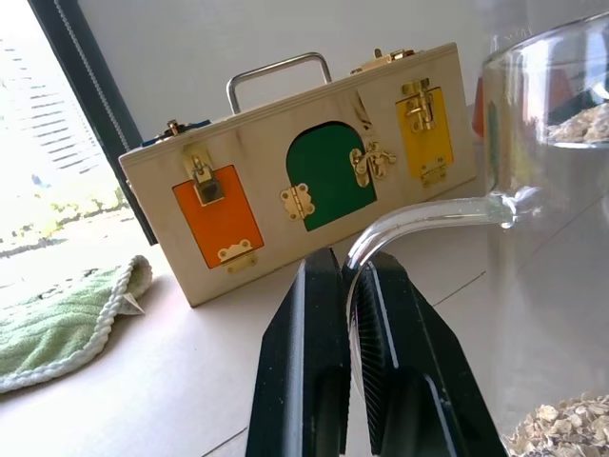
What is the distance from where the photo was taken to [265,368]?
0.206ft

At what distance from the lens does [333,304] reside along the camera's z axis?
6.9cm

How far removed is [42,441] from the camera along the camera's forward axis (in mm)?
212

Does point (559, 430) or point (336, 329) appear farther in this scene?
point (559, 430)

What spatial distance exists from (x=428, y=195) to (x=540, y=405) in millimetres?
234

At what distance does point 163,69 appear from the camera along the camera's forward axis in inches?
22.66

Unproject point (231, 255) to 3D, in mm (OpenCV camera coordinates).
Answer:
(-59, 20, 302)

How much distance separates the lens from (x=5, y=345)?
0.921 ft

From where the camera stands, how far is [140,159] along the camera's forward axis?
0.265 metres

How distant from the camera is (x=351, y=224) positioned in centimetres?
33.0

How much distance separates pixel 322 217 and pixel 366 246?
0.231 meters

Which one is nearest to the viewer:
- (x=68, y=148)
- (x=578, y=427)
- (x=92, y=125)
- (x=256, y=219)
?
(x=578, y=427)

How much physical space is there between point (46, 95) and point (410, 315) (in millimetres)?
975

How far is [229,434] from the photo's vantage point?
178 millimetres

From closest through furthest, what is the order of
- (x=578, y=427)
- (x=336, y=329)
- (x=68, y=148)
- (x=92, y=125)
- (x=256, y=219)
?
1. (x=336, y=329)
2. (x=578, y=427)
3. (x=256, y=219)
4. (x=92, y=125)
5. (x=68, y=148)

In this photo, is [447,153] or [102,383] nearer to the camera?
[102,383]

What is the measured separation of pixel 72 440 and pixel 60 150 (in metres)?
0.844

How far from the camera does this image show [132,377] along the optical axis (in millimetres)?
243

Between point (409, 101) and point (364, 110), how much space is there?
42 mm

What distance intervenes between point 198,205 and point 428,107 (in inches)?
8.17

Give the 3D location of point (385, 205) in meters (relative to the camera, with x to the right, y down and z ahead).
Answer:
(0.072, -0.022, 0.336)

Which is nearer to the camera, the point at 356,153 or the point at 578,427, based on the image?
the point at 578,427

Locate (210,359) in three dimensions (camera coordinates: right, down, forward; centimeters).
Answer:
(-6.0, 8.2, 23.7)
